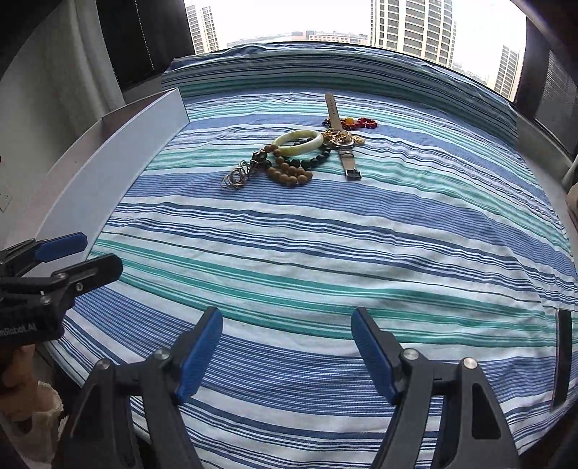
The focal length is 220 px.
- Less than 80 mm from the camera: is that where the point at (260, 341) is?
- no
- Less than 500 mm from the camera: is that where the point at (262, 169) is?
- yes
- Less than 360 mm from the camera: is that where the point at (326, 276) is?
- yes
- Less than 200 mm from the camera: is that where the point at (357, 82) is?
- no
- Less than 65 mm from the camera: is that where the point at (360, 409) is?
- no
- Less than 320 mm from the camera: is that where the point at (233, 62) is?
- no
